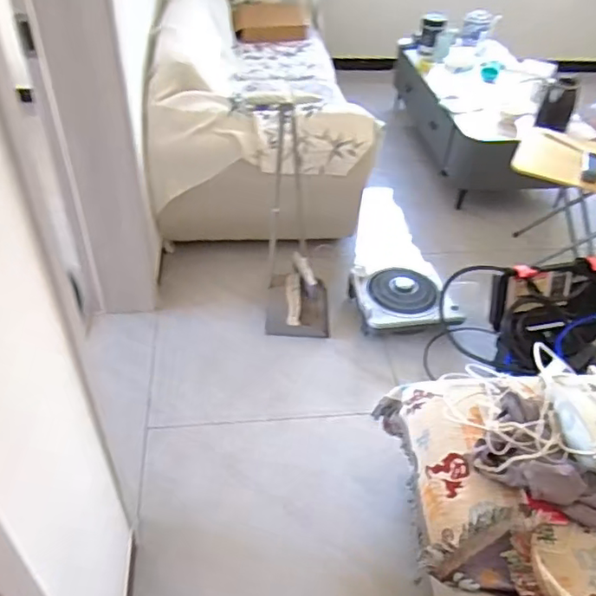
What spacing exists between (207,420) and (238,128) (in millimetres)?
995

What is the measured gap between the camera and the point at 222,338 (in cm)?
199.4

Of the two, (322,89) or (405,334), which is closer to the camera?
(405,334)

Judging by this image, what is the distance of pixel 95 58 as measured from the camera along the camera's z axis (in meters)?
1.47

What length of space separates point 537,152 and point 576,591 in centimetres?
151.8

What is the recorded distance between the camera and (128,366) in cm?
186.0

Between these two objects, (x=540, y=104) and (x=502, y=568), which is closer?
(x=502, y=568)

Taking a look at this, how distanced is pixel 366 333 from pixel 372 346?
0.06 metres

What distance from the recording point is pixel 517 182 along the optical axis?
2460 millimetres

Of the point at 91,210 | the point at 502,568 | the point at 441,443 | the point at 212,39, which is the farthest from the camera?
the point at 212,39

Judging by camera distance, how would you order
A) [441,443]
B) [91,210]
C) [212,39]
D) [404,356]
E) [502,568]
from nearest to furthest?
[502,568] < [441,443] < [91,210] < [404,356] < [212,39]

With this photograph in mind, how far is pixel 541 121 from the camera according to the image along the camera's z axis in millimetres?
2550

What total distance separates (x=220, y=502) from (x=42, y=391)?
0.79m

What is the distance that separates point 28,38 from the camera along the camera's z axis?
144.2 centimetres

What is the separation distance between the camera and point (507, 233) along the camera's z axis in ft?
8.63

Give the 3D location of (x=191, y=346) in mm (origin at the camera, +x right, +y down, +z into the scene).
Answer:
(-368, 165, 1958)

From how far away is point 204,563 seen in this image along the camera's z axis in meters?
1.44

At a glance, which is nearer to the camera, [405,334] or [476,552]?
[476,552]

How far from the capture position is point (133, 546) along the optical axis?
1.42m

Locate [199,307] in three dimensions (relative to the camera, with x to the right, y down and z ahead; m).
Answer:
(-0.351, 0.036, 2.035)

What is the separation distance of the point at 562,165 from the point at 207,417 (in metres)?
1.50

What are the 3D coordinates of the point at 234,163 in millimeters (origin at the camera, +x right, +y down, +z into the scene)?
(-222, -469, 1983)

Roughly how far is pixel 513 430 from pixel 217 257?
4.238 ft
